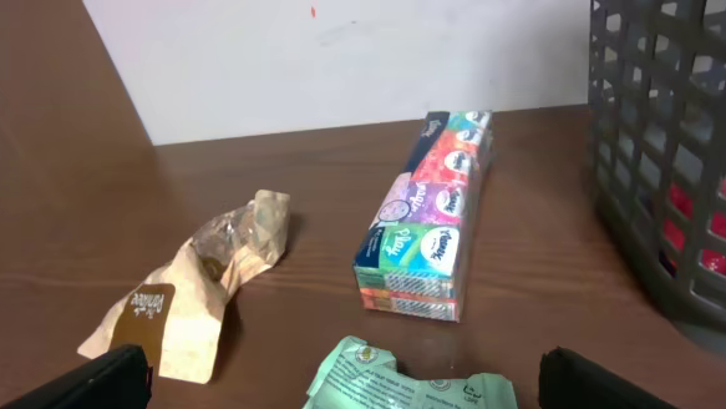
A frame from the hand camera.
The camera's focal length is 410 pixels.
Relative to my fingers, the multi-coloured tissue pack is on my right.
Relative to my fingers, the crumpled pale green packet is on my right.
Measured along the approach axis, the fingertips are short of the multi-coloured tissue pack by 21 centimeters.
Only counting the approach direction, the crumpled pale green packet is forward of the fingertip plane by 7 centimeters.
